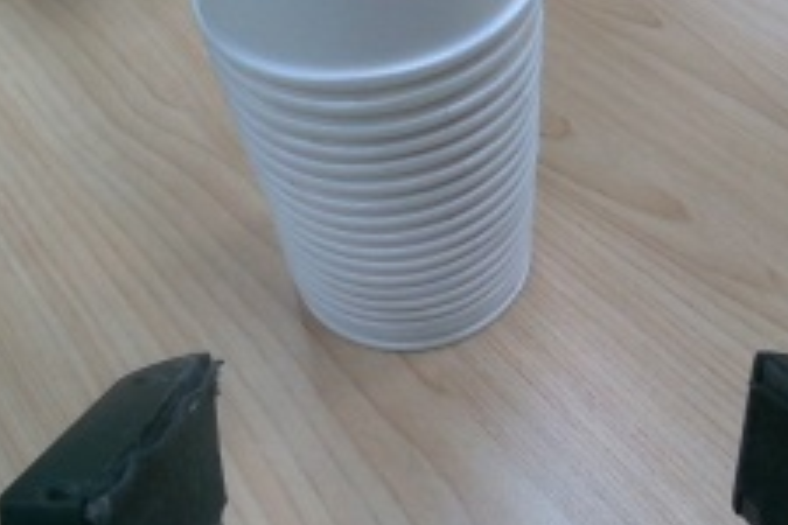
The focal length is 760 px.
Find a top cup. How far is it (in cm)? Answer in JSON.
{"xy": [330, 12], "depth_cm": 12.9}
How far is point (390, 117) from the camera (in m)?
0.146
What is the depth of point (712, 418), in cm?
19.8
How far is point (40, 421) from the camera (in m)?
0.217
